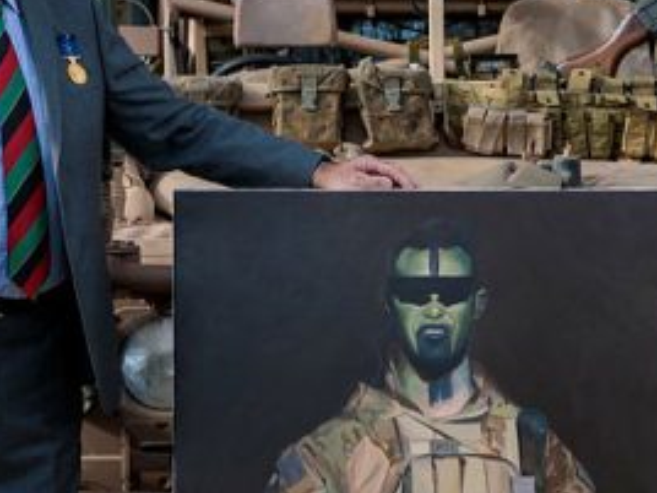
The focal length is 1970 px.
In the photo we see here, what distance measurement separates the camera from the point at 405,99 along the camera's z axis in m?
4.62

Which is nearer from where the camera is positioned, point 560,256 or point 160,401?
point 560,256

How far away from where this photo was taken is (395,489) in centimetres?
328

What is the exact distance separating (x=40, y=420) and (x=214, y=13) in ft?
11.3

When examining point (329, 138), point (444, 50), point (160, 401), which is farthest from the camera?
point (444, 50)

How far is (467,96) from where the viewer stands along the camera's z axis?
4660 mm

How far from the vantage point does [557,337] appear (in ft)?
10.8

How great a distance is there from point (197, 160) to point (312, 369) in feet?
2.27

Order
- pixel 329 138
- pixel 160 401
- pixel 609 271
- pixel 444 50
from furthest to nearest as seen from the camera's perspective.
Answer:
pixel 444 50 > pixel 329 138 > pixel 160 401 > pixel 609 271

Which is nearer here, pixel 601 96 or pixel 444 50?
pixel 601 96

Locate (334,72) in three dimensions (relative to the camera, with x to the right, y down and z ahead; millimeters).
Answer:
(16, -408, 4672)

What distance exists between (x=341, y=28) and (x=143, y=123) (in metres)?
3.11

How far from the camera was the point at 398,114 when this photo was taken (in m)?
4.62

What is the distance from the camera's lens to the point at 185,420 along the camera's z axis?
3.33 metres

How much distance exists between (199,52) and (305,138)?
7.23 feet

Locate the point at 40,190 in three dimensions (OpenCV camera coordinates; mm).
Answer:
(-514, -100, 3619)

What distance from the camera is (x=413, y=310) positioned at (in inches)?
130

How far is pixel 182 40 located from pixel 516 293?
3.85 metres

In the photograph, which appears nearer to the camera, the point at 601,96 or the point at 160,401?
the point at 160,401

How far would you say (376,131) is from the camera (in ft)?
15.2

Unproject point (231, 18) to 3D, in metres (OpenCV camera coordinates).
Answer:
(-0.32, -0.77, 6.78)

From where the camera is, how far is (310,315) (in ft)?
10.9

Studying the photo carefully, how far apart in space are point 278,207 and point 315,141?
1312mm
